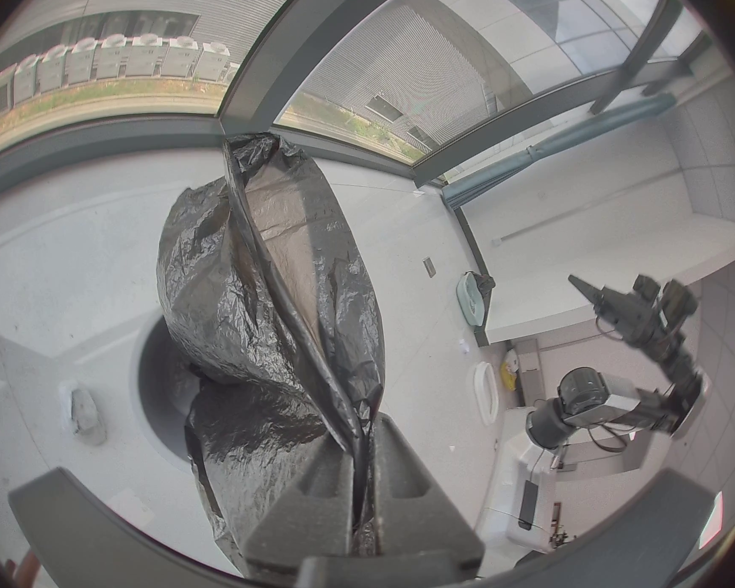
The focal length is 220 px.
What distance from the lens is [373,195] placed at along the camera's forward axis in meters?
1.038

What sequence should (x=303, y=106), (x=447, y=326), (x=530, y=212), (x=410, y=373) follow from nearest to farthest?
(x=303, y=106)
(x=410, y=373)
(x=447, y=326)
(x=530, y=212)

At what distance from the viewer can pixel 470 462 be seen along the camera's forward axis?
3.507 feet

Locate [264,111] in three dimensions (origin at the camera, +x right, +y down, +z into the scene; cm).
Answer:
(-23.4, -43.1, 39.4)

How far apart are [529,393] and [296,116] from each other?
351.3 centimetres

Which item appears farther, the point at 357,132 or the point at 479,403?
the point at 479,403

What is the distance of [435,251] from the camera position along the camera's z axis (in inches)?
56.75

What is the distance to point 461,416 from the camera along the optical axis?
1106mm

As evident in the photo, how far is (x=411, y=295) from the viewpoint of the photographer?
3.373ft

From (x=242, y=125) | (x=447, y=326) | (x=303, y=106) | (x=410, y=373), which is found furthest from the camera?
(x=447, y=326)

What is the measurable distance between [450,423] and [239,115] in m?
1.460

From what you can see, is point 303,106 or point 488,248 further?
point 488,248

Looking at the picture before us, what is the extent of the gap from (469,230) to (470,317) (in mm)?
1241

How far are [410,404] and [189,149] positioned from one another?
1.107 m

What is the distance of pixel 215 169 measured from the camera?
18.34 inches

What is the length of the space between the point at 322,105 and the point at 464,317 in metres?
1.512

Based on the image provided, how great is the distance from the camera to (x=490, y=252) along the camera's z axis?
2.231 m

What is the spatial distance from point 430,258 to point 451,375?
27.66 inches

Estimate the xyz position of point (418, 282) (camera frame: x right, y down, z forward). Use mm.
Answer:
(264, -61, 1122)

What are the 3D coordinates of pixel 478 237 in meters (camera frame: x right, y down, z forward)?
(1.231, -0.628, 2.281)

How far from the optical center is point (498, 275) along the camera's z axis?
7.143 feet

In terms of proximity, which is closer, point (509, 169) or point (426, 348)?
point (426, 348)

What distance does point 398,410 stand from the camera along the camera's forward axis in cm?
73.8
